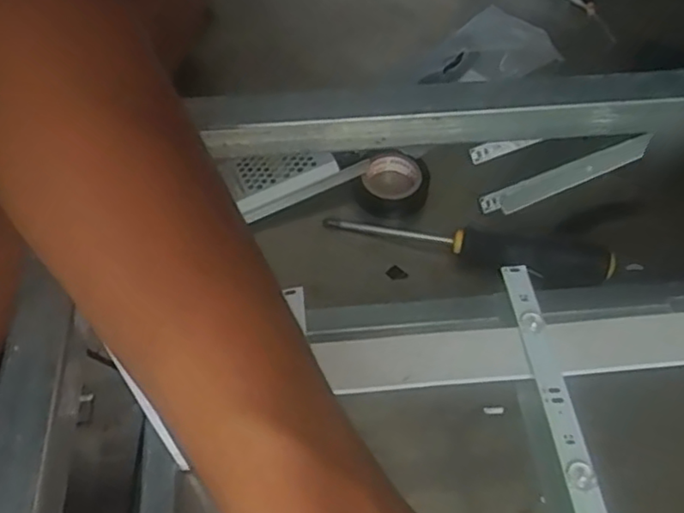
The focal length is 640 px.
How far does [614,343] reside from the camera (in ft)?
1.03

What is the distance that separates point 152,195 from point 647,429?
31.1cm

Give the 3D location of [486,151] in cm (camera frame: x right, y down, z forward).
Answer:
(9.8, -7.1, 43.6)

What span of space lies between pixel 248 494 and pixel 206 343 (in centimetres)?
3.9

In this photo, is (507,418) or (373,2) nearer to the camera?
(507,418)

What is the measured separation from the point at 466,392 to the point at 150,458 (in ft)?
0.65

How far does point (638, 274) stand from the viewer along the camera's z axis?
1.511ft

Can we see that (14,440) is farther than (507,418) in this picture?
No

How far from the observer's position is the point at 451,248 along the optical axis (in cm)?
46.9

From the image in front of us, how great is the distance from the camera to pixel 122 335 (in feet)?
0.59

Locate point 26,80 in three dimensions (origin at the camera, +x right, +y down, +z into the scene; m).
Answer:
(-0.089, -0.050, 0.182)

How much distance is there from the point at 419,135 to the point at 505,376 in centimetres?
12.2

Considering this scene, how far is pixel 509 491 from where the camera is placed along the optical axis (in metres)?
0.38

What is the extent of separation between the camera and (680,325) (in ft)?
1.05

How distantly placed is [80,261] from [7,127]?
0.04 m

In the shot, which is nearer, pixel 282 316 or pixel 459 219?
pixel 282 316

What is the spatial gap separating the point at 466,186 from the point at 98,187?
34.9cm

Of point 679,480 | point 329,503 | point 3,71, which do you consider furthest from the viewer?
point 679,480

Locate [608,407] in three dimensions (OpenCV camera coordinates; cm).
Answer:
(15.3, 8.7, 37.1)

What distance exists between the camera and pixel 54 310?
21.6 centimetres

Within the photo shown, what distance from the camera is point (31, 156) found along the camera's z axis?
183 mm

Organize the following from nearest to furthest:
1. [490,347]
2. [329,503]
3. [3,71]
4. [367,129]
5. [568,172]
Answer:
[329,503] < [3,71] < [367,129] < [490,347] < [568,172]

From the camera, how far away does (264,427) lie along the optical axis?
0.526 feet
